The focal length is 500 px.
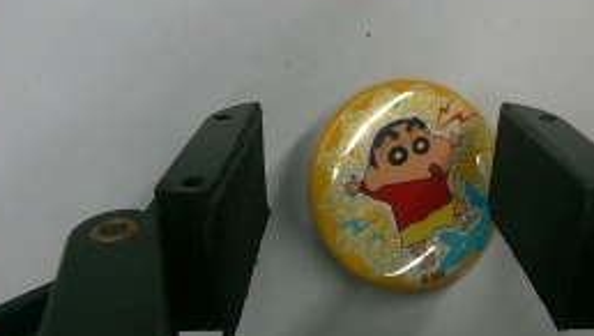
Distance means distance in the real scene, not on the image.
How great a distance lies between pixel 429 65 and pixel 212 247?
7.0 centimetres

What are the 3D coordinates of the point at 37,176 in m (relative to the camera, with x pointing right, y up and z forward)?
(-0.059, -0.002, 0.121)

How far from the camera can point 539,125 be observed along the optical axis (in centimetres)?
8.3

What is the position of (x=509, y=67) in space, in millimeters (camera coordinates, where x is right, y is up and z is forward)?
(50, 24, 113)

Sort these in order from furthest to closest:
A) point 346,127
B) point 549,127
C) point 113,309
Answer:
point 346,127 > point 549,127 > point 113,309

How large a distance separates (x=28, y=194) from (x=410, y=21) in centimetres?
9.8

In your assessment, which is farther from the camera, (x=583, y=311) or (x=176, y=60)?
(x=176, y=60)

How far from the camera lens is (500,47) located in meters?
0.11

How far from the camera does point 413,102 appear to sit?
0.10m

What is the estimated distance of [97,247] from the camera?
0.07 meters

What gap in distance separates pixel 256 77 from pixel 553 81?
70 millimetres

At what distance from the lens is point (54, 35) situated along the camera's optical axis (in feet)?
0.41

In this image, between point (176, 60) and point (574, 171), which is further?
point (176, 60)

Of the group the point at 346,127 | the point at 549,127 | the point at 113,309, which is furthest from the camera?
the point at 346,127

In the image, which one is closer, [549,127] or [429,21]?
[549,127]

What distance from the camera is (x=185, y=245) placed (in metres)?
0.07

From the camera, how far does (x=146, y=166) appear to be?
0.390ft

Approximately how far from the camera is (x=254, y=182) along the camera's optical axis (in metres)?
0.09

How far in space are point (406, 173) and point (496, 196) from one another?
19 mm

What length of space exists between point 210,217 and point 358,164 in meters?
0.04

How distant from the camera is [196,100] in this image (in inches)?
4.72

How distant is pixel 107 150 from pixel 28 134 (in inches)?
0.76

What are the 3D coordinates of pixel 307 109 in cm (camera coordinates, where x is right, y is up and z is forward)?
(0.3, 1.4, 11.7)
